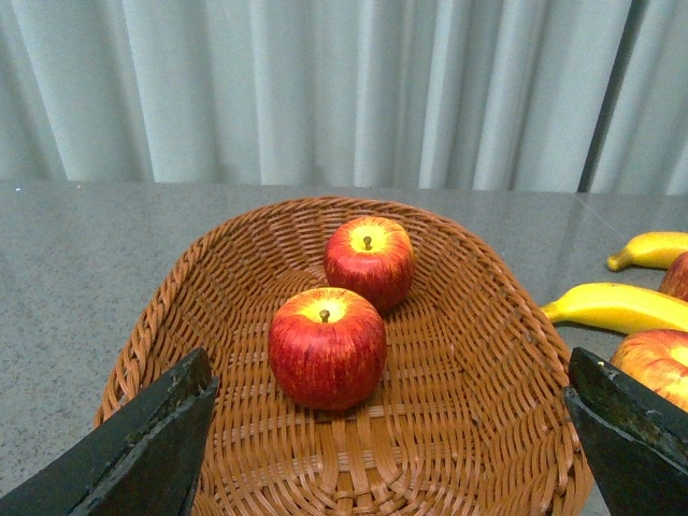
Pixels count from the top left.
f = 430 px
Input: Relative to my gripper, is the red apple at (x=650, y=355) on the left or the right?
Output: right
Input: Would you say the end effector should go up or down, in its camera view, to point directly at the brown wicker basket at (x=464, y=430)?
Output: down
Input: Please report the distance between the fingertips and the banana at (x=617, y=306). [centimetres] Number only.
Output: 31.3
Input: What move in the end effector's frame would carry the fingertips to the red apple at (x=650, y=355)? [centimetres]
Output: right by 16.2, down by 9.2, forward by 10.1
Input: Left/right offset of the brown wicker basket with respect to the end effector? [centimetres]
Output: right by 6.1
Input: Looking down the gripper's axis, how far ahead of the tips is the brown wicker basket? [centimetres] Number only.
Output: 8.9
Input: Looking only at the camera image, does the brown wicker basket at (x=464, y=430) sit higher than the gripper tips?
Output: no
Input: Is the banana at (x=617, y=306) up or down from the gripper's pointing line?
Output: down
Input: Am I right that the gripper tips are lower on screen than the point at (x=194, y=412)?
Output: no
